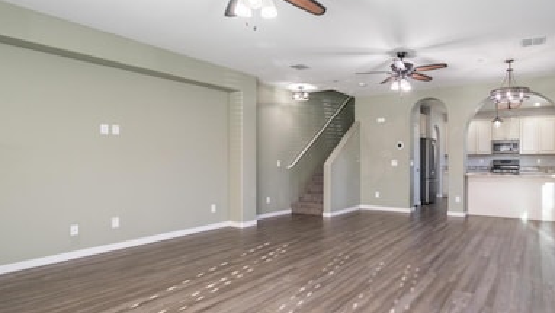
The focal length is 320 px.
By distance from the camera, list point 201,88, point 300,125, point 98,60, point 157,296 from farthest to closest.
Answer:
point 300,125
point 201,88
point 98,60
point 157,296

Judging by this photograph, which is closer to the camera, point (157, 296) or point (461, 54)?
point (157, 296)

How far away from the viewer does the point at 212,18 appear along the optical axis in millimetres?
4199

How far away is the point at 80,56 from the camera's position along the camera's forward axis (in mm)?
4933

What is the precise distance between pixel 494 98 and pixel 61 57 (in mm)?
6604

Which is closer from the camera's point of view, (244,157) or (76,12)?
(76,12)

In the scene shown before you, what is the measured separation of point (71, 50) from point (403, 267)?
16.1ft

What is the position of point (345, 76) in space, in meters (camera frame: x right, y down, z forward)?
(1.46, -1.64, 6.53)

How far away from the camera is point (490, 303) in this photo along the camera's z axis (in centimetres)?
260

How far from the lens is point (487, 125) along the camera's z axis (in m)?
8.29

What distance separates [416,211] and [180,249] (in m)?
5.39

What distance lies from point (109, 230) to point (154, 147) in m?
1.37

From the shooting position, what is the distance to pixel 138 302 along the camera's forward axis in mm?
3367

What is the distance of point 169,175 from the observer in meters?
6.01

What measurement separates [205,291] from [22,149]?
2.97 m

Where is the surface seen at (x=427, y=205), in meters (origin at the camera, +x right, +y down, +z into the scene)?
(4.27, 1.40, 8.40)

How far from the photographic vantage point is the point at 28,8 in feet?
14.4

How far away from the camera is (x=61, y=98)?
4.98 meters

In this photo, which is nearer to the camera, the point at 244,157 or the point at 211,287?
the point at 211,287

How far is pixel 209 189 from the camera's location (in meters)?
6.58

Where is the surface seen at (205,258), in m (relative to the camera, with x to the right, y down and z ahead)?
(-0.87, 1.36, 4.66)

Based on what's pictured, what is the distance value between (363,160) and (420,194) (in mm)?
1989

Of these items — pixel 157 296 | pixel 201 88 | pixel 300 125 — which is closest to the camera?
pixel 157 296
